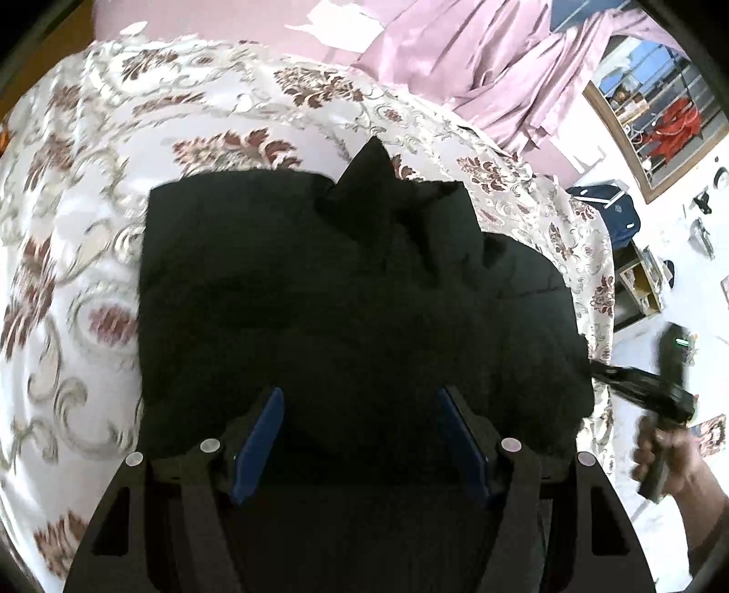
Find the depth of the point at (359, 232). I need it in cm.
25 centimetres
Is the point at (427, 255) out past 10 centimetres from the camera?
yep
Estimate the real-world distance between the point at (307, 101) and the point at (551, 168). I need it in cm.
102 centimetres
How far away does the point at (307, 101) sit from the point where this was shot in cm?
43 centimetres
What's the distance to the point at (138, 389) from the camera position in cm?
14 centimetres
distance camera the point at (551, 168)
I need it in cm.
86 centimetres
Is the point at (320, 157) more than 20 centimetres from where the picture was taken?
yep
